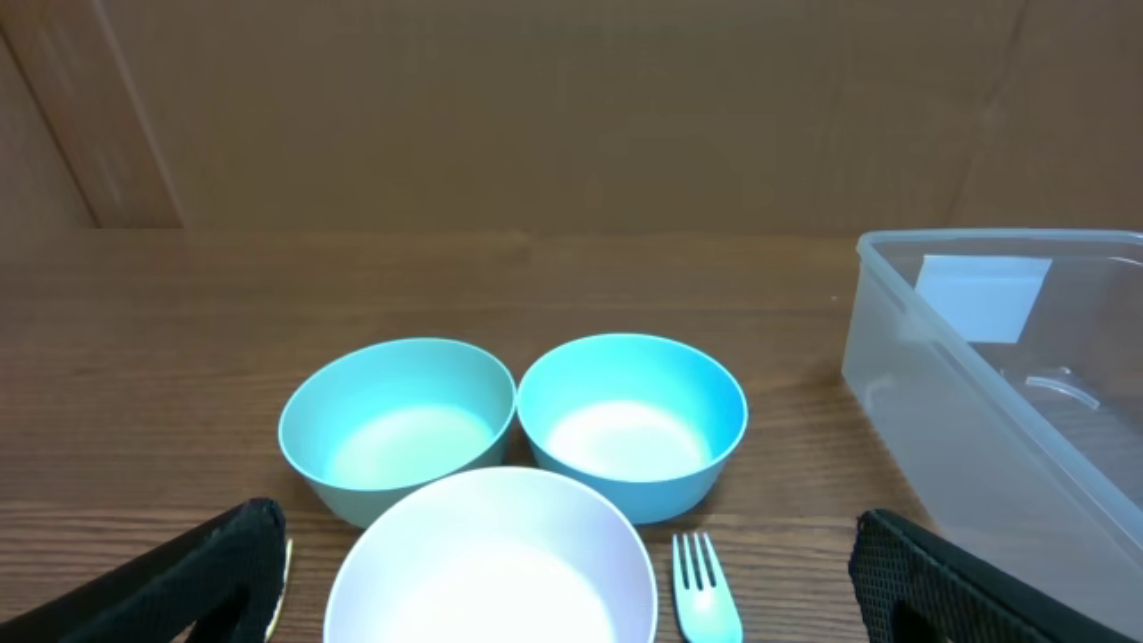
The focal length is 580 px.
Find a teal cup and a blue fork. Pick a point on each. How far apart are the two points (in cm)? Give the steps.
Teal cup: at (395, 420), depth ≈ 35.1 cm
Blue fork: at (704, 608), depth ≈ 24.8 cm
Difference across the image ≈ 17.6 cm
Depth difference = 35.1 - 24.8 = 10.3 cm
Total distance = √(difference across the image² + depth difference²) = √(17.6² + 10.3²) = 20.4 cm
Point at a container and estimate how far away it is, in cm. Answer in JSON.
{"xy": [997, 338], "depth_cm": 38.3}
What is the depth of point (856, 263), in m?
0.54
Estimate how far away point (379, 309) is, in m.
0.47
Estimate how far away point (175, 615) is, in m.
0.07
